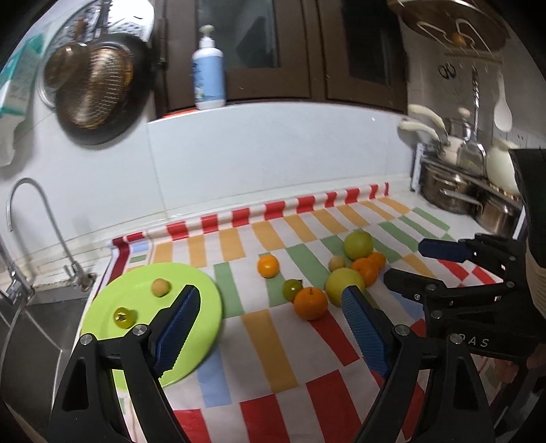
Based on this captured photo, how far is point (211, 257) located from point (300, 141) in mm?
300

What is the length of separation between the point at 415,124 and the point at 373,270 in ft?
1.559

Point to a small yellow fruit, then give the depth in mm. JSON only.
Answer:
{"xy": [160, 287], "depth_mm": 264}

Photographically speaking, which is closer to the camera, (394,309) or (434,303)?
(434,303)

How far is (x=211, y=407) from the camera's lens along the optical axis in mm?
146

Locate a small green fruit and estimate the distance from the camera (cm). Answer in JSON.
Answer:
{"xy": [292, 289], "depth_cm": 25.8}

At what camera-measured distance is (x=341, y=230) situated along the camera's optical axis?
407 millimetres

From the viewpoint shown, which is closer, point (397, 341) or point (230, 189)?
point (397, 341)

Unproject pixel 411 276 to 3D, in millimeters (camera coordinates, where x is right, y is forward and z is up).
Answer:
(100, 123, -32)

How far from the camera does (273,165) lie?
43.1 centimetres

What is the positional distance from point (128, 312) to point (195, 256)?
16.7 cm

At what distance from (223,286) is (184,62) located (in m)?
0.460

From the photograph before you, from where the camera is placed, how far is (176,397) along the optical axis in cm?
14.9

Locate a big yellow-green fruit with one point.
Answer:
(343, 285)

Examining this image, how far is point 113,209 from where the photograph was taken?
13.92 inches

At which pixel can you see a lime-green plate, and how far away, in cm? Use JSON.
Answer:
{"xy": [133, 283], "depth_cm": 28.2}

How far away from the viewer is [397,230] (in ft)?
1.294

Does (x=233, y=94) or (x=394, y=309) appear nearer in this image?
(x=394, y=309)

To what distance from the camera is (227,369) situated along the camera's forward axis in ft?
0.608

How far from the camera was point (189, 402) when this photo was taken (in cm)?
14.6

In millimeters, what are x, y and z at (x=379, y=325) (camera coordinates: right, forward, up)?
(46, 74, -40)
